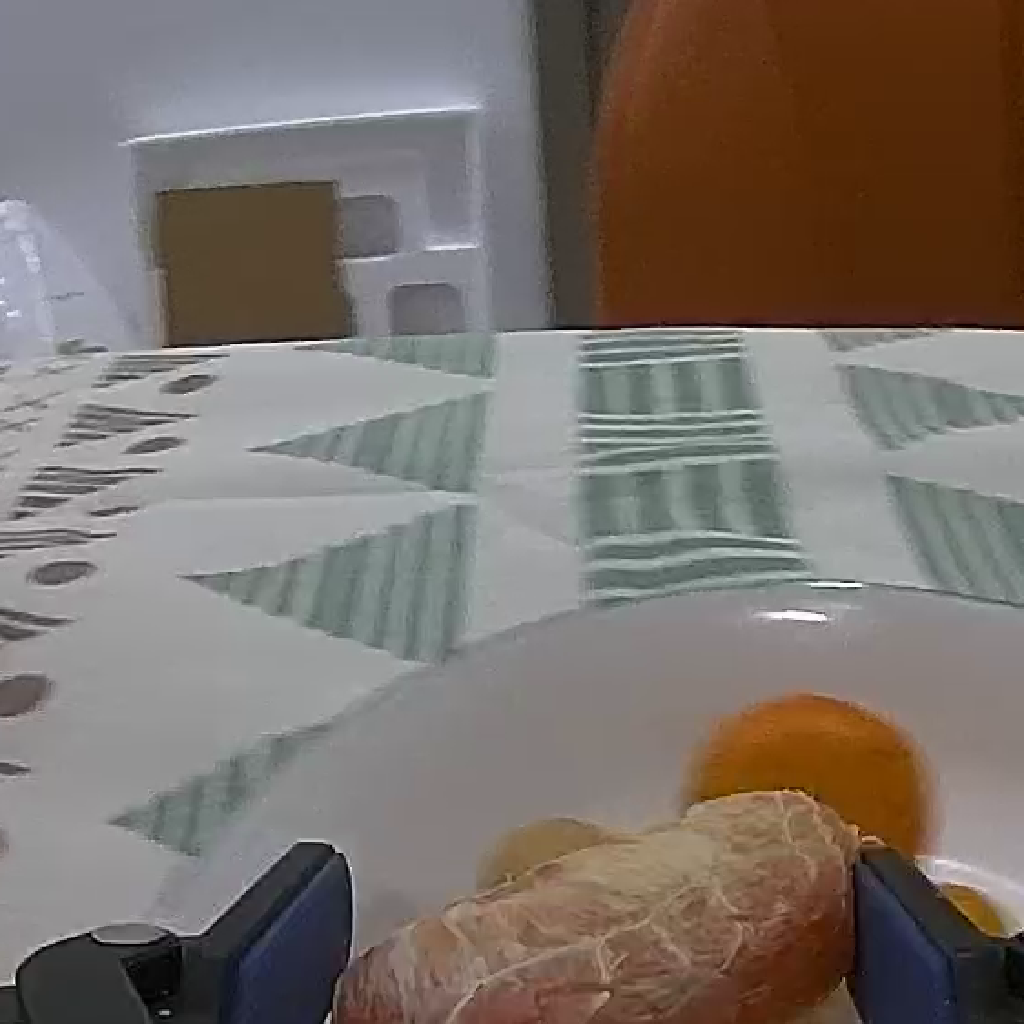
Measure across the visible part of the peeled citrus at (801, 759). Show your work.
Actual size ≈ 3.8 cm
Opposite edges: (708, 737), (926, 789)
Size in the image = √((926 - 708)² + (789 - 737)²) = 224 px
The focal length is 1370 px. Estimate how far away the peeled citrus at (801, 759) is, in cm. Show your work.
Depth = focal length × actual size / size in the image = 1370 × 3.8 / 224 = 23.2 cm
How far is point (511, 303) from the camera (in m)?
1.722
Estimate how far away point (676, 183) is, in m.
0.627
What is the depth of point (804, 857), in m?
0.133
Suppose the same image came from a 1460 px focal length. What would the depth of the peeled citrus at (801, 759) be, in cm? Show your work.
Depth = focal length × actual size / size in the image = 1460 × 3.8 / 224 = 24.8 cm
